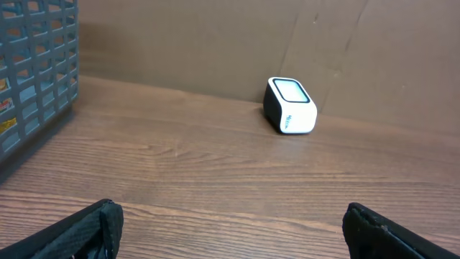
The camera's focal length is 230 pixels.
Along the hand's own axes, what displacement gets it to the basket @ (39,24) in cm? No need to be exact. left by 23cm, up by 6cm, forward by 24cm
